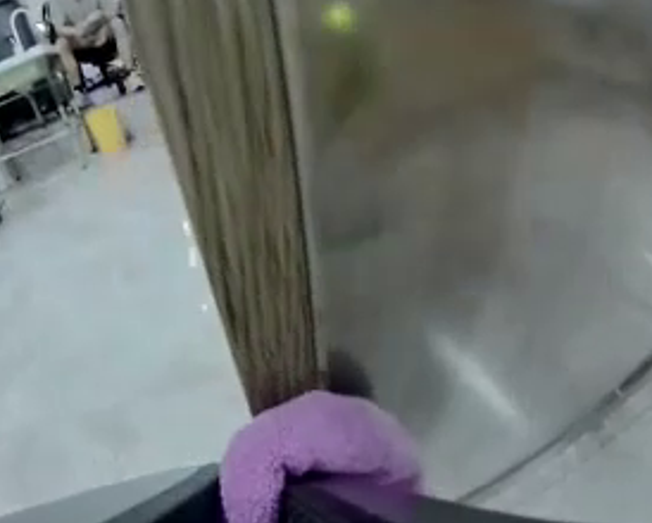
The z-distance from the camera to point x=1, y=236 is 123 centimetres.
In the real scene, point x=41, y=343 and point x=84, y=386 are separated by 24 centimetres, point to point.
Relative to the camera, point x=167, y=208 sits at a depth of 127 centimetres.
